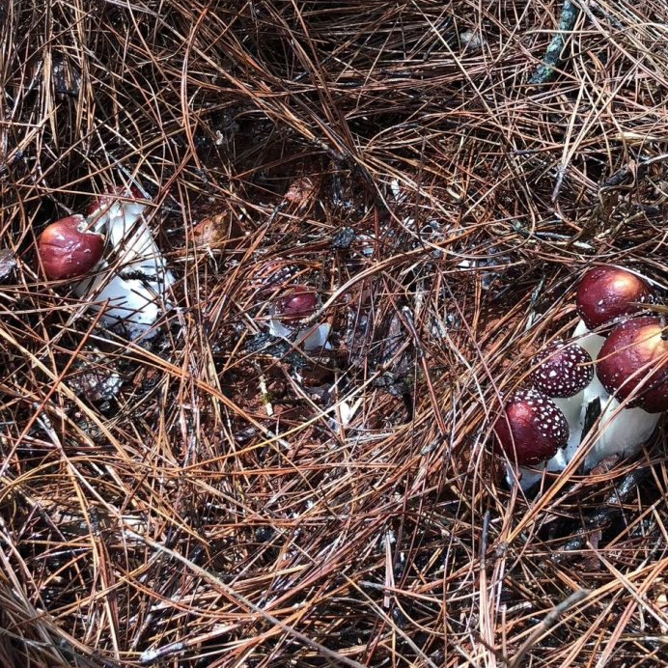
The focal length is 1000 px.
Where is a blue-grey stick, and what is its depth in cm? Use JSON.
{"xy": [564, 20], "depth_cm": 61.7}
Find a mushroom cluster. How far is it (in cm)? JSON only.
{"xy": [603, 375], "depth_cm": 45.7}
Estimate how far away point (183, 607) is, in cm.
46.4
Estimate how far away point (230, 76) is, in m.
0.613
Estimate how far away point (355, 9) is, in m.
0.654
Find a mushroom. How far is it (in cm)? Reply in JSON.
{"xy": [127, 264], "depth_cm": 57.6}
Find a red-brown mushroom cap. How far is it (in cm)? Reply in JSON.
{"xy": [649, 365], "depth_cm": 44.3}
